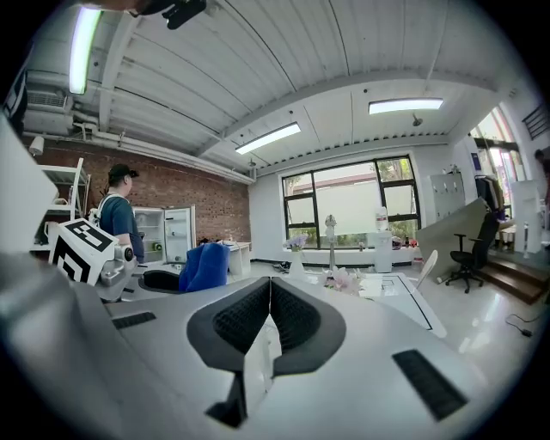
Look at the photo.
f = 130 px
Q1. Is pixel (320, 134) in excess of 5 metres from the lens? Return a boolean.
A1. False

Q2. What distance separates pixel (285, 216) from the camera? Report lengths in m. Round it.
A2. 3.8 metres.

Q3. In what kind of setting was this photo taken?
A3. The photo was taken in a bright indoor room with a brick wall, large windows and a white corrugated ceiling.

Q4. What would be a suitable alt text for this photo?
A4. A fisheye view over a gripper shows a person in a cap standing near an open refrigerator in a bright room.

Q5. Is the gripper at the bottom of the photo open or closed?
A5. It appears nearly closed.

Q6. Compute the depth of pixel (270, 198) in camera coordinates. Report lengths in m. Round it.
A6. 3.8 metres.

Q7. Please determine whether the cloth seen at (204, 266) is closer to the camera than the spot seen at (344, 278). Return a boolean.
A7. True

